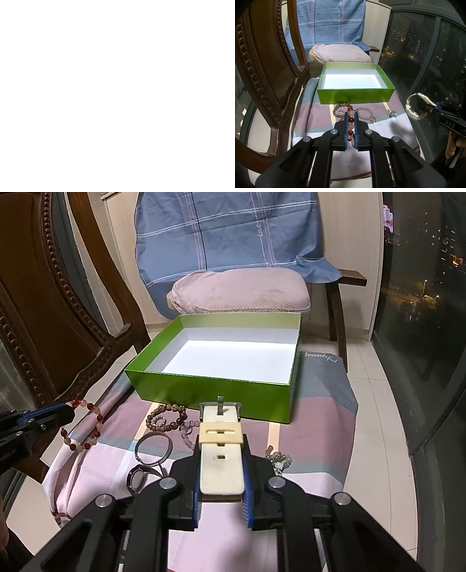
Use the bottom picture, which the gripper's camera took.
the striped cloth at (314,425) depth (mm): 276
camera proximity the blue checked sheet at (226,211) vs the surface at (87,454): surface at (87,454)
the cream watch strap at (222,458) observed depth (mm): 100
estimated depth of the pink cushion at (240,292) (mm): 500
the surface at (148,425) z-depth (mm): 322
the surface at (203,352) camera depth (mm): 460
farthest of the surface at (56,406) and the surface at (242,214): surface at (242,214)
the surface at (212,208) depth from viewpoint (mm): 787
